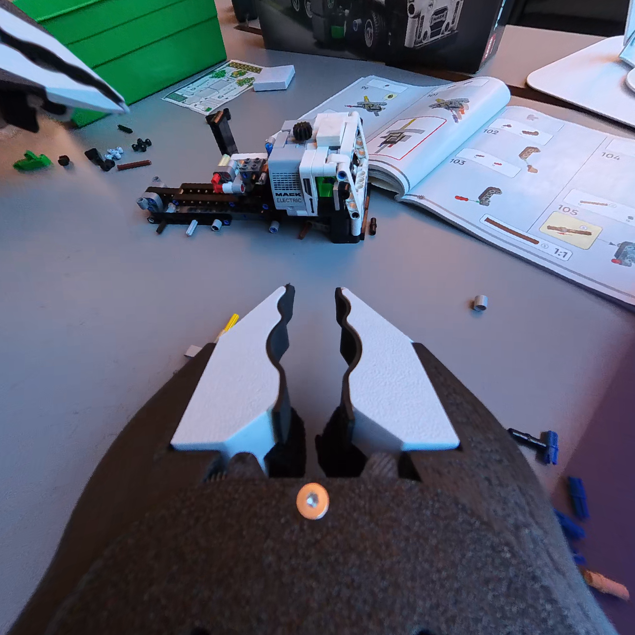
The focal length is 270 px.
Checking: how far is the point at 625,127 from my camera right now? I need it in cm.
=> 25cm
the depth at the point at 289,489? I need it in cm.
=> 5cm
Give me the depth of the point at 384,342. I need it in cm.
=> 9cm
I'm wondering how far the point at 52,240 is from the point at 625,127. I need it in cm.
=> 57cm
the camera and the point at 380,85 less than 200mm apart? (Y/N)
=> N
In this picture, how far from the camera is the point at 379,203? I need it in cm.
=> 24cm
